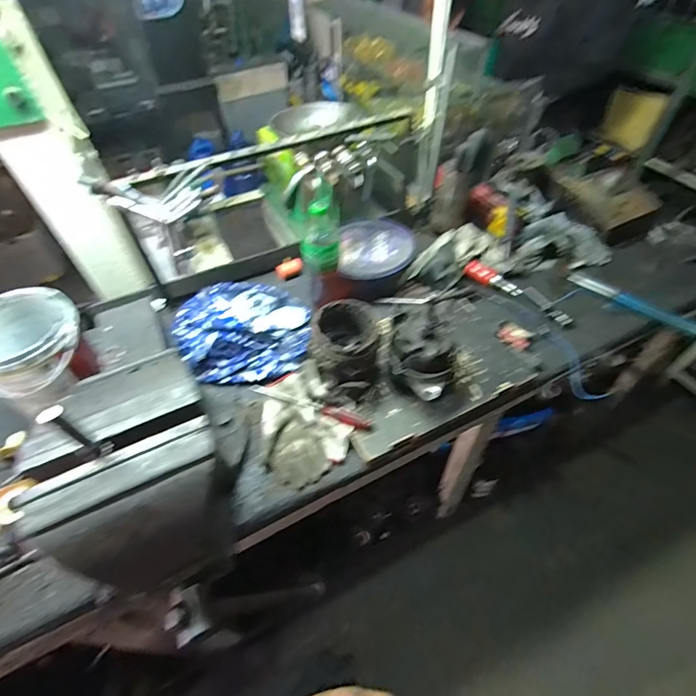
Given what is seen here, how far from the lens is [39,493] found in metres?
0.409

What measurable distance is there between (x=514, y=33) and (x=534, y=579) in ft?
6.473

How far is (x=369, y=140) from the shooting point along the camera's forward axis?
0.838 meters

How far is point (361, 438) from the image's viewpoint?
707 millimetres

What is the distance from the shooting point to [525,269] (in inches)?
38.82

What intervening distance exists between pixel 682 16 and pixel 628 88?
251 millimetres

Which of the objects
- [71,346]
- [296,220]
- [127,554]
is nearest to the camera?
[127,554]

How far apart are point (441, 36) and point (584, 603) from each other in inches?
68.04

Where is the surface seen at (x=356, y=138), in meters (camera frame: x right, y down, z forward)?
(0.019, -0.455, 0.847)

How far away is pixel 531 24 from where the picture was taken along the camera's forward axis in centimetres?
139.0

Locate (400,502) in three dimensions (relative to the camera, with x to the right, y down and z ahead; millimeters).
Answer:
(167, 492, 1245)

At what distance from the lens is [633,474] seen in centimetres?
154.3

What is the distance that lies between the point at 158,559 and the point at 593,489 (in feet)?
5.447

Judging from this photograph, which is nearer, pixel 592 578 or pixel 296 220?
pixel 296 220

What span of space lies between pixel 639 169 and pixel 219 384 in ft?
6.589

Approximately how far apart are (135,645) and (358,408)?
0.652 metres

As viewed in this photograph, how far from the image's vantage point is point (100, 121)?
222.1 cm

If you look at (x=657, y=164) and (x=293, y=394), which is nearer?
(x=293, y=394)

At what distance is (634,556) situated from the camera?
4.711 feet

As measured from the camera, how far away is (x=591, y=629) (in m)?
1.291

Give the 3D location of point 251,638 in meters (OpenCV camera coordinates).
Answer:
(-0.285, 0.861, 1.157)

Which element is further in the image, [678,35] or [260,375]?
[678,35]

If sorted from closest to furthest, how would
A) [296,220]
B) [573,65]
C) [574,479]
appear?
1. [296,220]
2. [573,65]
3. [574,479]
